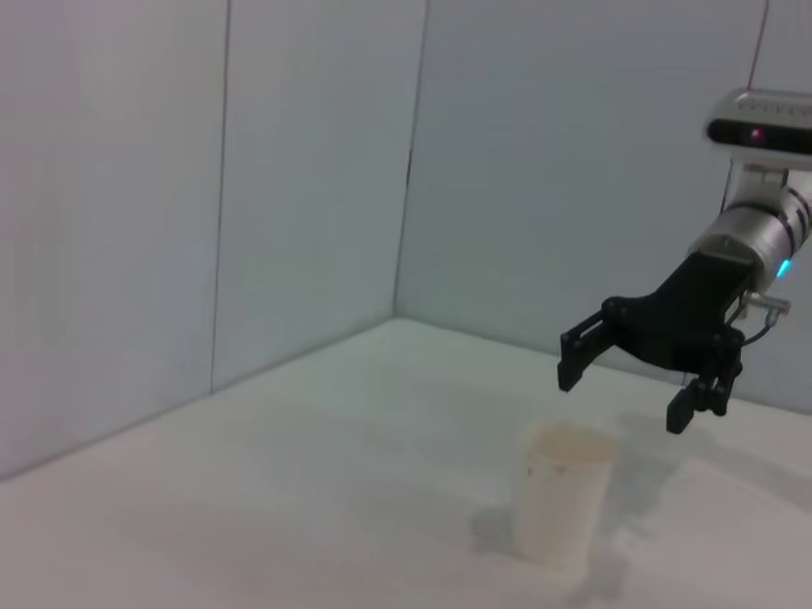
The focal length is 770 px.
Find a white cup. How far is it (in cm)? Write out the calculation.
Pixel: (567, 459)
Opposite edges: (538, 565), (576, 426)
Size in pixels = √((576 − 538)² + (565 − 426)²) = 144 px
True size ≈ 10.0 cm
Depth = focal length × true size ÷ size in pixels = 770 × 10.0 ÷ 144 = 53.5 cm
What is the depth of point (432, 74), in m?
0.99
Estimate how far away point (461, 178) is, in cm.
99.6
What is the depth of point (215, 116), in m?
0.66
